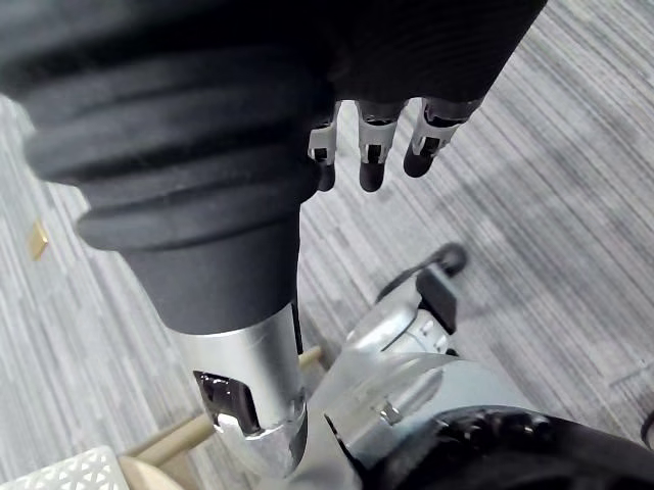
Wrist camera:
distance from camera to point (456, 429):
146 mm
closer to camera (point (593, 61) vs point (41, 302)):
point (593, 61)
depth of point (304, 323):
693 mm
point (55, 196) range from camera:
1087 mm
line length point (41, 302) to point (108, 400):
481 mm
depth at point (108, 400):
944 mm
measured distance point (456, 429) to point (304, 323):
560 mm
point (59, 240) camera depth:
1072 mm
